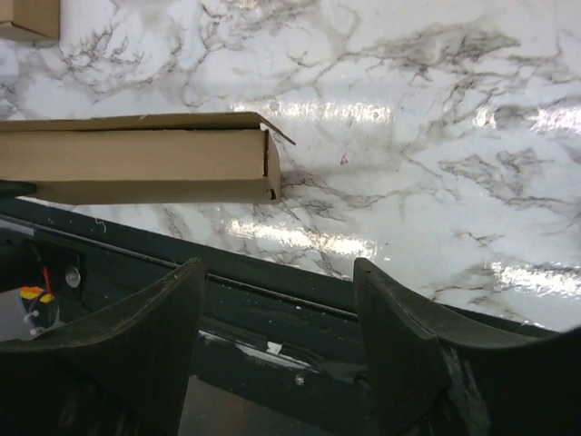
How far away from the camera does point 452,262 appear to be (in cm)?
29.2

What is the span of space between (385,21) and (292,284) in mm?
249

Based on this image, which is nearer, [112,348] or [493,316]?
[112,348]

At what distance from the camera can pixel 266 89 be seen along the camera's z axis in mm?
340

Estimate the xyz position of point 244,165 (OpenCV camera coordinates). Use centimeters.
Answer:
(-2.9, -3.3, 21.5)

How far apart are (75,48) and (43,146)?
29.7 cm

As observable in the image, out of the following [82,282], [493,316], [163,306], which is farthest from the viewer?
[82,282]

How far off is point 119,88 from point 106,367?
0.425 metres

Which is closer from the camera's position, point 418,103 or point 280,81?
point 418,103

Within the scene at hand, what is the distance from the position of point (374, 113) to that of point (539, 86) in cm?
11.9

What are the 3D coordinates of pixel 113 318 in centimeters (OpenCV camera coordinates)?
(-4.4, 2.4, 8.6)

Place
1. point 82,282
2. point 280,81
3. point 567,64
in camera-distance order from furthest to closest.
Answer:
point 82,282, point 280,81, point 567,64

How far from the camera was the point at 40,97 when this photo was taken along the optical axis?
1.550 feet

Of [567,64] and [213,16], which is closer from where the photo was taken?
[567,64]

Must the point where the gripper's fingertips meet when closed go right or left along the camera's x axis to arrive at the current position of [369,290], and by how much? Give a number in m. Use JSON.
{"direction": "right", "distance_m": 0.030}

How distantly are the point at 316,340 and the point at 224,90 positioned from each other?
0.265 metres

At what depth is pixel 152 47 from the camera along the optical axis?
0.388 meters

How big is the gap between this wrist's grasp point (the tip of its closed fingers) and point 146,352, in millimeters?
71

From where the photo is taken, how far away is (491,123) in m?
0.269

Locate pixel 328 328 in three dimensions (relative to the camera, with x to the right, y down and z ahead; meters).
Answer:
(0.034, 0.105, 0.346)

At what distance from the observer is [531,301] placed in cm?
27.2

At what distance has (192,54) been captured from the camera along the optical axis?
0.368m

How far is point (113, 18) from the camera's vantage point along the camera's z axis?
0.404 metres

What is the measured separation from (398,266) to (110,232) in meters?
0.355

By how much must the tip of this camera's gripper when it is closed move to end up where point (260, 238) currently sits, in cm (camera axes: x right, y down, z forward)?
(-2.7, -0.1, 21.3)

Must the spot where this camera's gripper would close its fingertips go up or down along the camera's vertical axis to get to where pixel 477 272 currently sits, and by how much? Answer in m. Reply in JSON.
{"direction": "down", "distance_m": 0.023}

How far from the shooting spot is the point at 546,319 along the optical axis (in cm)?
27.0
